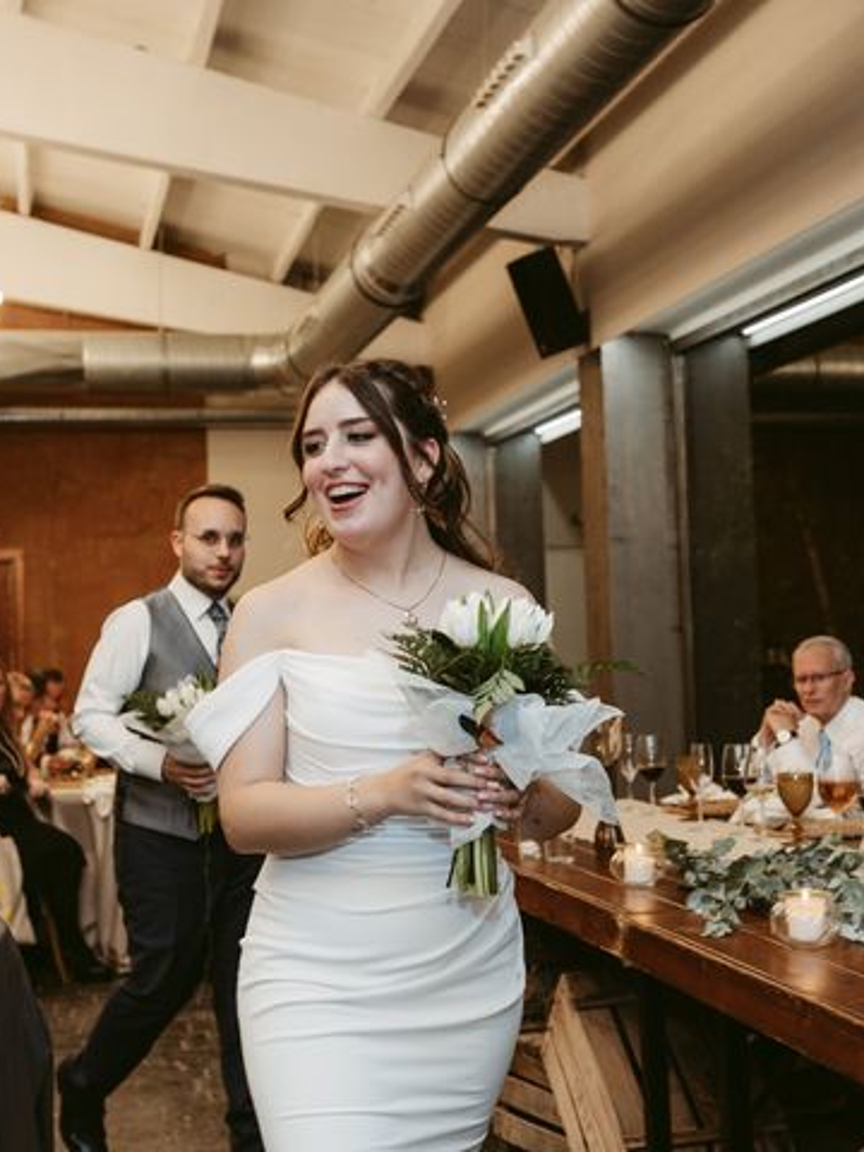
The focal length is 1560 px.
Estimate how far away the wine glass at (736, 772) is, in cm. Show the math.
Edges: (741, 742), (739, 797)
True size ≈ 14.6 cm
Apparent size = √((741 - 739)² + (797 - 742)²) = 55 px
Depth = focal length · true size / apparent size = 1560 · 14.6 / 55 = 414.1 cm
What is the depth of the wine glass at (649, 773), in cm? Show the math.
Edges: (643, 733), (655, 804)
True size ≈ 17.7 cm
Apparent size = √((655 - 643)² + (804 - 733)²) = 72 px
Depth = focal length · true size / apparent size = 1560 · 17.7 / 72 = 383.5 cm
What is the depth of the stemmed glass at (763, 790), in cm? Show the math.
Edges: (767, 746), (763, 828)
True size ≈ 21.8 cm
Apparent size = √((767 - 763)² + (828 - 746)²) = 82 px
Depth = focal length · true size / apparent size = 1560 · 21.8 / 82 = 414.7 cm
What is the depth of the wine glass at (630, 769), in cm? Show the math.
Edges: (631, 730), (629, 797)
True size ≈ 16.7 cm
Apparent size = √((631 - 629)² + (797 - 730)²) = 67 px
Depth = focal length · true size / apparent size = 1560 · 16.7 / 67 = 388.8 cm
